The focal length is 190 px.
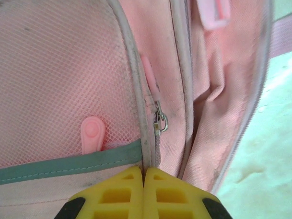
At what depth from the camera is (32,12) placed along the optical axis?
96mm

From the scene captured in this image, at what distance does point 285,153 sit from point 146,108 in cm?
14.7

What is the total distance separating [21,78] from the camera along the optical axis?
0.332 ft

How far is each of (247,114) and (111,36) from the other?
0.092 meters

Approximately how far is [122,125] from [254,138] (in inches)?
5.05

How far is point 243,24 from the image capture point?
119mm

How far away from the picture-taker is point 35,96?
0.334 ft

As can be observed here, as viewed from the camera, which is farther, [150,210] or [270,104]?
[270,104]

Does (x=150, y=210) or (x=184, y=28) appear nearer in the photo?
(x=150, y=210)

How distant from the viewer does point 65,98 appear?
0.100 meters

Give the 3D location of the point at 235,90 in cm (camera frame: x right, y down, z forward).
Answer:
(5.7, -1.2, 11.9)

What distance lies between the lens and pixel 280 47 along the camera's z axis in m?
0.146

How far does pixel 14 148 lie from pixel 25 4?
0.079 meters

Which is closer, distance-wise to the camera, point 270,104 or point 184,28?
point 184,28

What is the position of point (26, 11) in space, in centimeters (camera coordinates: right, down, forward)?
(-6.2, -5.1, 9.6)

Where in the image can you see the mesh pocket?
(54, 79)

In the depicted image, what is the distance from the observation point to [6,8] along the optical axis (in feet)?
0.320

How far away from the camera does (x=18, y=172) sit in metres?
0.108
